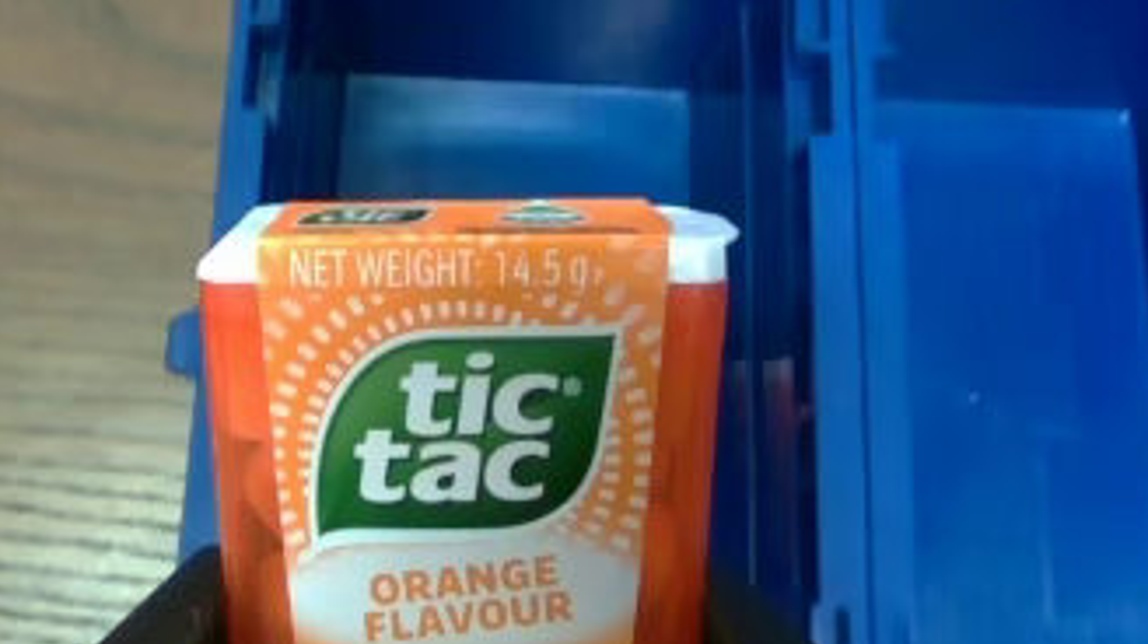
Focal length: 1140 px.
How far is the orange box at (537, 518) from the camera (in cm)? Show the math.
True span ≈ 3.4 cm
Endpoints: (222, 518), (708, 518)
Span in the image = 708 - 222 = 486 px
Distance = focal length × true span / span in the image = 1140 × 3.4 / 486 = 8.0 cm
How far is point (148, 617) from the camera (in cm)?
8.4
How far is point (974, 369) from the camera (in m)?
0.242
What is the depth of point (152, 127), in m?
0.265
